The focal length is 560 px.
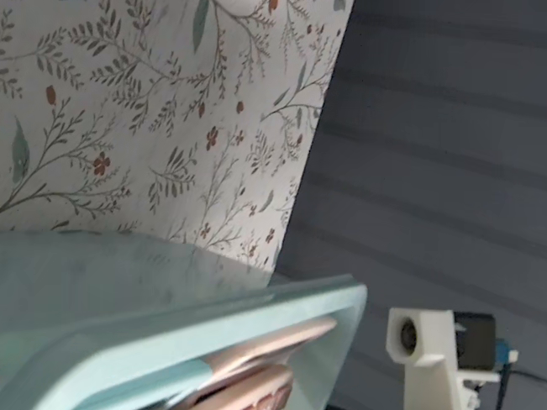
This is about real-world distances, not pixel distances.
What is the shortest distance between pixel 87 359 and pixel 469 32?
602 millimetres

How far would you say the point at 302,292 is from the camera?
27.1cm

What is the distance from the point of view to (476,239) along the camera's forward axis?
67.7 centimetres

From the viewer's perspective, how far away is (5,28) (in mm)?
236

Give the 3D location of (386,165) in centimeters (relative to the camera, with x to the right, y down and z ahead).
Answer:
(10.8, -3.8, 70.2)

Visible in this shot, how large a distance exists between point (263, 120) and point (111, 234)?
0.671 ft

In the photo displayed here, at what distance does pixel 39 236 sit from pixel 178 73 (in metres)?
0.147

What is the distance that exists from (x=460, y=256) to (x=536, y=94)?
0.507 ft

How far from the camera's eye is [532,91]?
650 mm

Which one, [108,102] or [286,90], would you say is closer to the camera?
[108,102]

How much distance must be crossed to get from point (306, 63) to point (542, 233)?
274mm

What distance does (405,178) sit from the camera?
696 millimetres

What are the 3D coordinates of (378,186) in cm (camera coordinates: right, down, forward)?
(10.2, -1.7, 70.6)

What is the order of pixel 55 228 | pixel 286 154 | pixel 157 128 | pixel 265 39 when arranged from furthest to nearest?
pixel 286 154 → pixel 265 39 → pixel 157 128 → pixel 55 228

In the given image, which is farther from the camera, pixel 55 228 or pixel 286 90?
pixel 286 90

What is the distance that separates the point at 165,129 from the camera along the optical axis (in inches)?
15.12

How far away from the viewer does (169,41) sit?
357 mm

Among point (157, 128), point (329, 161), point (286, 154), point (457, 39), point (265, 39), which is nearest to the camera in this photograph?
point (157, 128)

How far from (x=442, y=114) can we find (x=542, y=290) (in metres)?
0.182

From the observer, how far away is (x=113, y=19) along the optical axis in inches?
11.93

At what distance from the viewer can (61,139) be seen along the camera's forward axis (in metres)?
0.291

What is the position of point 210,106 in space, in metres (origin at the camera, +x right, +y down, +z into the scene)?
(-0.047, -0.067, 0.427)

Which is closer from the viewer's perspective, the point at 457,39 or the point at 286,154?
the point at 286,154
